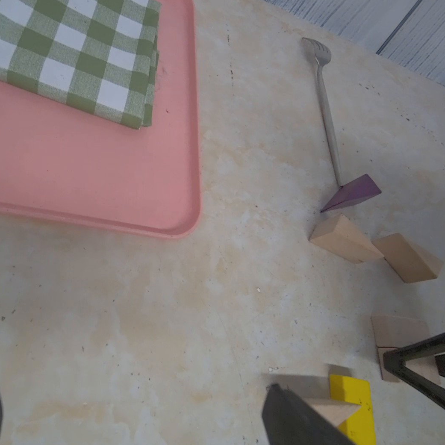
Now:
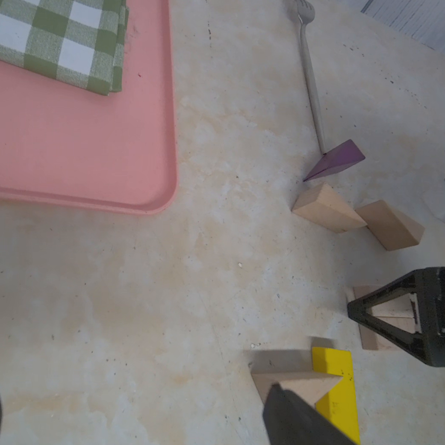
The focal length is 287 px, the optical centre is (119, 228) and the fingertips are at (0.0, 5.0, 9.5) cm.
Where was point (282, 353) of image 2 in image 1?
[299, 379]
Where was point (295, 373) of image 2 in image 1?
[312, 399]
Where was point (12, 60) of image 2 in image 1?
[56, 98]
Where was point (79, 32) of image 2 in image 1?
[116, 73]
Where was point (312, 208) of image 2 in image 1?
[329, 238]
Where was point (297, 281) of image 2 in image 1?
[314, 309]
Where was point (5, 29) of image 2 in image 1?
[52, 71]
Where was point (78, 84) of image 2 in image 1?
[113, 119]
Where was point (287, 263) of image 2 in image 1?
[304, 290]
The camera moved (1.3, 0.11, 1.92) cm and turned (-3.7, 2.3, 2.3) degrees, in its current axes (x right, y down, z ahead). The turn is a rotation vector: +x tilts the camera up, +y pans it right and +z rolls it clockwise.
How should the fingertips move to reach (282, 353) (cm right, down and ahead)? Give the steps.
Match in image 1: (299, 379)
Lens distortion: small
Corrected for the turn = (299, 379) rotated by (3.7, -2.3, -2.3) degrees = (284, 346)
Disparity in y = 346 − 353 = -7 px, too small to triangulate
Depth ≈ 24.4 cm
Right of the camera ≈ 13.8 cm
Down from the camera ≈ 9.9 cm
From the fingertips = (right, down, depth) − fingertips = (13.8, 9.9, 24.4) − (0.0, 5.0, 9.5) = (13.8, 4.9, 14.9) cm
Between the fingers? no
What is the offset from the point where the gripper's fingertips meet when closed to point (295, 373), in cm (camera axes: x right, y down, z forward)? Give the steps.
Match in image 1: (312, 399)
Lens distortion: small
Corrected for the turn = (312, 399) rotated by (3.7, -2.3, -2.3) degrees = (295, 364)
Disparity in y = 364 − 373 = -9 px, too small to triangulate
Depth ≈ 23.4 cm
Right of the camera ≈ 14.3 cm
Down from the camera ≈ 11.0 cm
From the fingertips = (right, down, depth) − fingertips = (14.3, 11.0, 23.4) − (0.0, 5.0, 9.5) = (14.3, 6.0, 13.9) cm
Between the fingers? no
